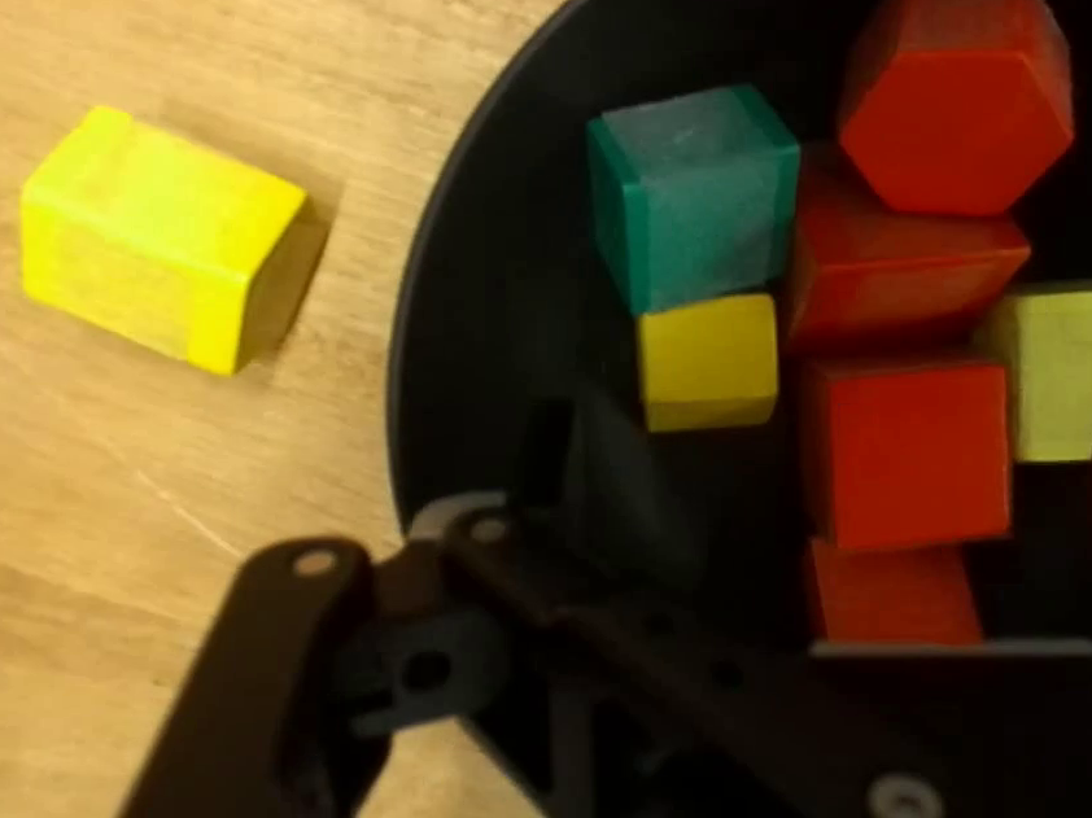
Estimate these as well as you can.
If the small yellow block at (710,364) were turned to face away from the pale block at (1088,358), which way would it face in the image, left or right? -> left
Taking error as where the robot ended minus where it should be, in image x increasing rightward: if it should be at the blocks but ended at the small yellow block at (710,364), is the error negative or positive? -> negative
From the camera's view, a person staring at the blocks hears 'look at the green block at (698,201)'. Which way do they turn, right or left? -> left
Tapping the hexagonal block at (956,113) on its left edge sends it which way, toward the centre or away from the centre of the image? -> away from the centre
